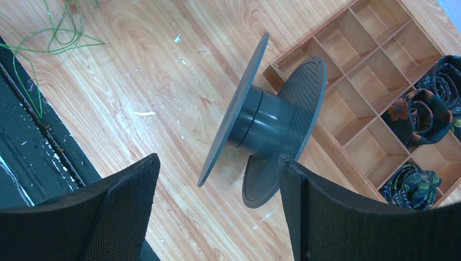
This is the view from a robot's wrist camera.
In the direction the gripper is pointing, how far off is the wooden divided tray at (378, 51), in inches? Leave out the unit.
10.8
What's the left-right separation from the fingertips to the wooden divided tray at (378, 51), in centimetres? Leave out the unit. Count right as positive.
+26.1
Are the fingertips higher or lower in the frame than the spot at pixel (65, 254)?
higher
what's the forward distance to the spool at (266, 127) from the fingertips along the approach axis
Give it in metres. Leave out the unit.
0.090
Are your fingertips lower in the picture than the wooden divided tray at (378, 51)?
yes
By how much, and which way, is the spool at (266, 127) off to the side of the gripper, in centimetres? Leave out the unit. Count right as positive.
+4.9
